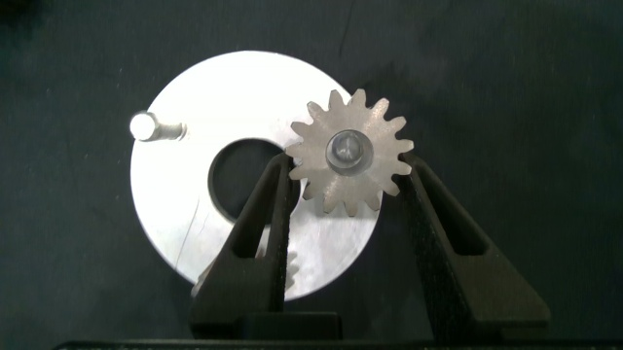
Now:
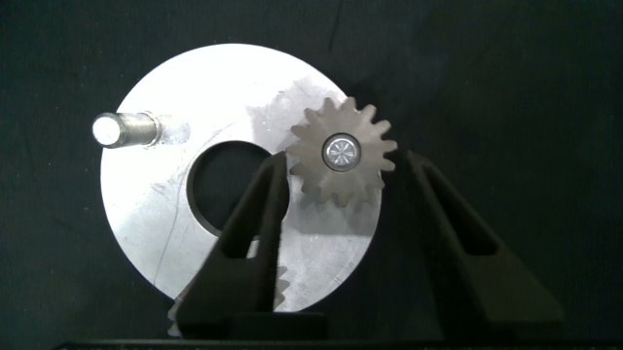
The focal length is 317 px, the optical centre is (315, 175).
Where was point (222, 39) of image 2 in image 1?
[244, 46]
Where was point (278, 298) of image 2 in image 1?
[288, 284]
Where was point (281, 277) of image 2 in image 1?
[291, 263]
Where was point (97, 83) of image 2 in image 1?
[131, 84]
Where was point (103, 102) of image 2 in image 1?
[136, 101]
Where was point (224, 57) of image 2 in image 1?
[245, 62]
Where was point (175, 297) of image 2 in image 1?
[195, 279]
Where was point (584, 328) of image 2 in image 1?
[573, 316]
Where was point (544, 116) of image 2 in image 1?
[535, 117]
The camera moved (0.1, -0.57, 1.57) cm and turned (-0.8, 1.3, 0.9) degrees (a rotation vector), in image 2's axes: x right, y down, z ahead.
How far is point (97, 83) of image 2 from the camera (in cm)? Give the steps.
Match in image 1: (131, 84)
Lens distortion: small
Corrected for the turn = (131, 84) rotated by (0.8, -1.3, -0.9) degrees = (119, 81)
Disparity in x = 119 - 97 = 22 px
Pixels from centre = 119 - 315 = -196 px
Depth = (focal length * move right - pixels from centre * move ahead) / disparity = (317 * 0.1 - (-196) * 1.57) / 22 = (31.7 - (-307.72)) / 22 = 339.42 / 22 = 15.4 cm
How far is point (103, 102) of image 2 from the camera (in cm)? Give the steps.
Match in image 1: (136, 101)
Lens distortion: small
Corrected for the turn = (136, 101) rotated by (0.8, -1.3, -0.9) degrees = (125, 98)
Disparity in x = 125 - 103 = 22 px
Pixels from centre = 125 - 315 = -190 px
Depth = (focal length * move right - pixels from centre * move ahead) / disparity = (317 * 0.1 - (-190) * 1.57) / 22 = (31.7 - (-298.3)) / 22 = 330 / 22 = 15.0 cm
